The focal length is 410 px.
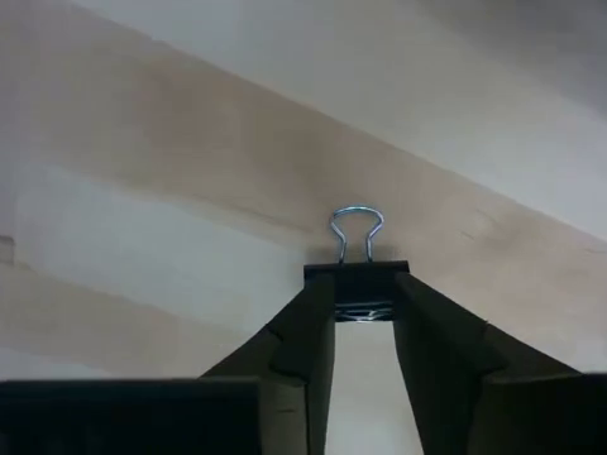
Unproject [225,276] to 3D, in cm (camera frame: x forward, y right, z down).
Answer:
(13.5, -2.5, 1.6)

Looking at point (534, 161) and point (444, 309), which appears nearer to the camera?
point (444, 309)

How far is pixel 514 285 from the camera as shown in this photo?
0.442 feet

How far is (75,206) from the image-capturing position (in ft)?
0.40

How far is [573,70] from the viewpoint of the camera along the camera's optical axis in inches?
3.67

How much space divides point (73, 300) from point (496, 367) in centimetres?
13.5

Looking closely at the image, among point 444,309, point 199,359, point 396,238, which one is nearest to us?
point 444,309

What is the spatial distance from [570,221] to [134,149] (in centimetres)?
12.6

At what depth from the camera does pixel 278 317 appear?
0.260 ft

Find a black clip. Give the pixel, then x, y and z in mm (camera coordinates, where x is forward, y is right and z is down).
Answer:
(357, 291), at (120, 16, 19)

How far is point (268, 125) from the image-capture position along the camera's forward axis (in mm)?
105

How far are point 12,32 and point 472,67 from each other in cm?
10.3

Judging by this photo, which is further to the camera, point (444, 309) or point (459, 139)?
point (459, 139)

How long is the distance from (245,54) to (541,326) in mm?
137

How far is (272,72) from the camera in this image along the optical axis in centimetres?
9.7

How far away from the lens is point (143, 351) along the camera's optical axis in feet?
0.52

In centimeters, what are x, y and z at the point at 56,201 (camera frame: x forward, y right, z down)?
(12.0, -6.9, -0.7)

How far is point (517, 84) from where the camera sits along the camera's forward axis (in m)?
0.10
